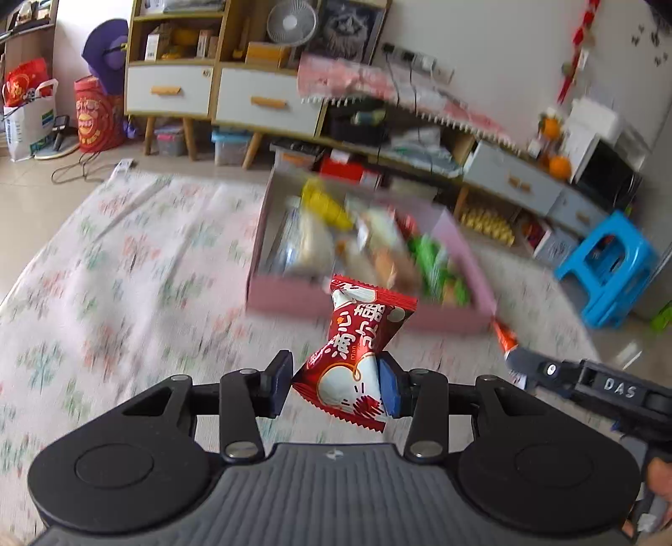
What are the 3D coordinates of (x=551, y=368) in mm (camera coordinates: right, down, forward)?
(144, 54, 163)

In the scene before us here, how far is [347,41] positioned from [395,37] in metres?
0.189

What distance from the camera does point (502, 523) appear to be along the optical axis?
0.116 ft

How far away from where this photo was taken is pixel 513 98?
1019 mm

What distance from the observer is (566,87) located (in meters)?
0.898

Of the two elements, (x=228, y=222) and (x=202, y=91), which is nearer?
(x=228, y=222)

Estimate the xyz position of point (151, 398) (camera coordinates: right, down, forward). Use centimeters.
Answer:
(-5.5, 3.4, 7.8)

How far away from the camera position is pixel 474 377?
0.278 metres

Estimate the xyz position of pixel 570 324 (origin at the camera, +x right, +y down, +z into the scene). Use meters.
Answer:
(0.383, 0.063, 0.395)

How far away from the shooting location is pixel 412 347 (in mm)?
286

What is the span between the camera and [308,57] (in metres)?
0.861

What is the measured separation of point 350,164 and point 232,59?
577 millimetres

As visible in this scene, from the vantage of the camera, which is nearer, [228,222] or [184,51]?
[228,222]

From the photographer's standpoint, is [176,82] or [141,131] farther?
[141,131]

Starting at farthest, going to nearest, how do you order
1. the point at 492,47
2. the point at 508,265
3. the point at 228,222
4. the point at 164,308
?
the point at 492,47 > the point at 508,265 > the point at 228,222 > the point at 164,308

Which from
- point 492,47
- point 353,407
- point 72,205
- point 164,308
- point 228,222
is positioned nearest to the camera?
point 353,407

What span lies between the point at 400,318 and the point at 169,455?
11.8 centimetres

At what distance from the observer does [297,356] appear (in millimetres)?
246

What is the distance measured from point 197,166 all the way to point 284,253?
3.255ft

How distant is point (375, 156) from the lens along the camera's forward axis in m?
1.014

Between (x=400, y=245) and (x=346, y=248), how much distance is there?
0.057 metres

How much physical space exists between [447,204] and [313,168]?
1.909ft

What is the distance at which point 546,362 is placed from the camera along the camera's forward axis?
0.170m
